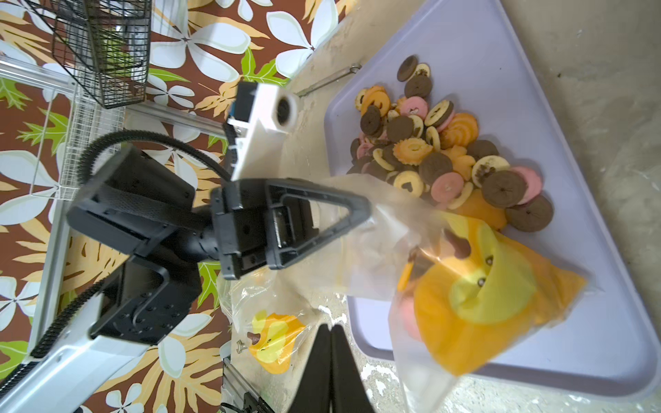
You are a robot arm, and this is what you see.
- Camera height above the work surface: 25.9 centimetres
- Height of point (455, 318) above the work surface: 9.8 centimetres
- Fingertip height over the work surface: 19.3 centimetres
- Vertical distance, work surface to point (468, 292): 8.6 centimetres
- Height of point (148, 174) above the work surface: 25.6 centimetres
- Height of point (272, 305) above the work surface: 5.4 centimetres
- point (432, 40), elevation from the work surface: 0.0 centimetres
